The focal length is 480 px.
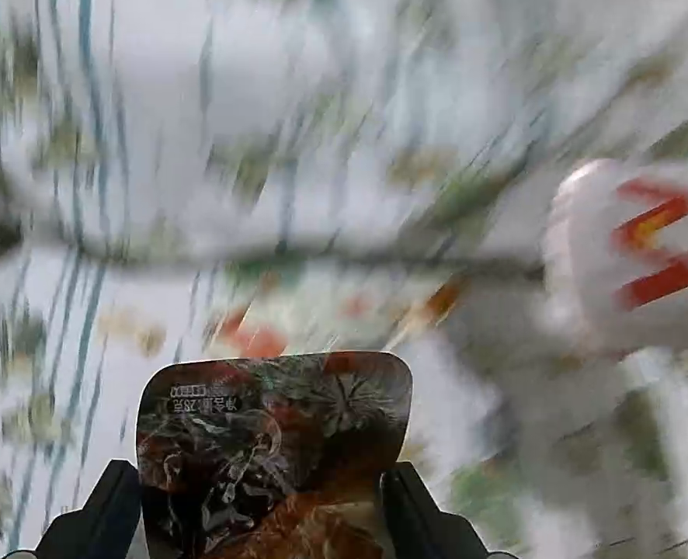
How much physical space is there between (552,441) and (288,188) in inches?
9.10

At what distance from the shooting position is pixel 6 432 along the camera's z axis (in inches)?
8.53

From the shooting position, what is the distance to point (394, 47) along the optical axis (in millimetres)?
262

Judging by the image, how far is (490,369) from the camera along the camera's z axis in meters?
0.306

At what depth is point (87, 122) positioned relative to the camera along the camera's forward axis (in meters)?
0.226

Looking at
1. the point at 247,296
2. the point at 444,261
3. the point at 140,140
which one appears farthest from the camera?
the point at 444,261

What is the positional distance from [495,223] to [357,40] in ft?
0.468

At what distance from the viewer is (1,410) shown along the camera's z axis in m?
0.224

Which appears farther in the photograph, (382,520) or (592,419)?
(592,419)

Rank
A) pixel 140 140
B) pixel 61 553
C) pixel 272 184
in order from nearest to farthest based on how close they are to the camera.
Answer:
pixel 61 553 → pixel 140 140 → pixel 272 184

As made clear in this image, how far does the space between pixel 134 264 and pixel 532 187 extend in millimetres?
269

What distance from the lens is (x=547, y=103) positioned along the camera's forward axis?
23.6cm

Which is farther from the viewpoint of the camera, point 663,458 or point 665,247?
point 663,458

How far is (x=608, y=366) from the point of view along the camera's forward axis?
1.075ft

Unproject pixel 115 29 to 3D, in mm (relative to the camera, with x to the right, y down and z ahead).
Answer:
(-110, -135, 204)

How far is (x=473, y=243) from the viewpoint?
1.044ft

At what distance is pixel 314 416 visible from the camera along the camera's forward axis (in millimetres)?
116

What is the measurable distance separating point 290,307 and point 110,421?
0.431 ft

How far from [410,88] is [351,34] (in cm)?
4.7

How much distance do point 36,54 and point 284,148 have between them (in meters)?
0.152

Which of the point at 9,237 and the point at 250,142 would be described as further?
the point at 9,237

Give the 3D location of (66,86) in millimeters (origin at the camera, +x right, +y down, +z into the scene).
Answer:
(-143, -111, 212)

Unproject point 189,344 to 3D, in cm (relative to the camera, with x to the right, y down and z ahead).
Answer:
(-9.4, 3.9, 28.0)
